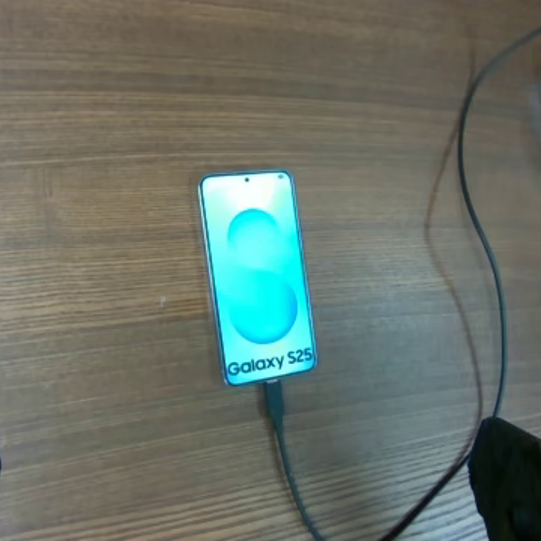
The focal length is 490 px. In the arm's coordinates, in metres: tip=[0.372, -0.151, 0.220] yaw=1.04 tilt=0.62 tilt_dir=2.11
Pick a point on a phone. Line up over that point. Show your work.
Phone: pixel (248, 205)
Where the gripper would land: (118, 348)
Error right in the picture ≈ 0.084 m
Error up in the picture ≈ 0.099 m
Picture right, in the arm's axes = (cos(yaw), sin(yaw)) = (cos(1.04), sin(1.04)) = (0.506, 0.862)
Picture up, in the arm's axes = (-sin(yaw), cos(yaw)) = (-0.862, 0.506)
Move = error right × picture right + error up × picture up = 0.084 × (0.506, 0.862) + 0.099 × (-0.862, 0.506) = (-0.043, 0.123) m
Target = tip + move = (0.372, -0.151) + (-0.043, 0.123) = (0.329, -0.028) m
Length of the move = √((-0.043)² + 0.123²) = 0.130 m
Lined up before the move (within 0.02 m)? 0.130 ≥ 0.02, so no
